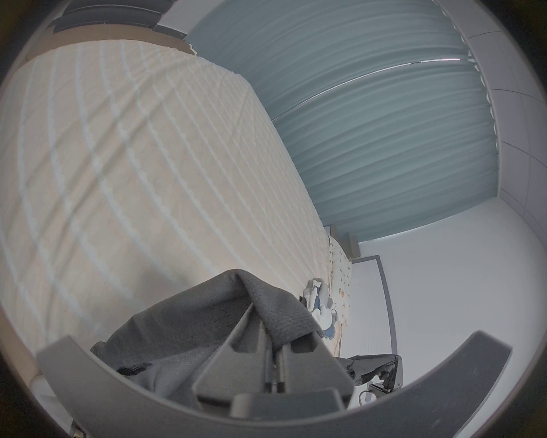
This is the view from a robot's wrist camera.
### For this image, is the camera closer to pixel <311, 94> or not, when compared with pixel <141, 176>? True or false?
False.

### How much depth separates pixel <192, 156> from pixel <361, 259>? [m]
1.109

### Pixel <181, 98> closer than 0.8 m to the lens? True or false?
True.

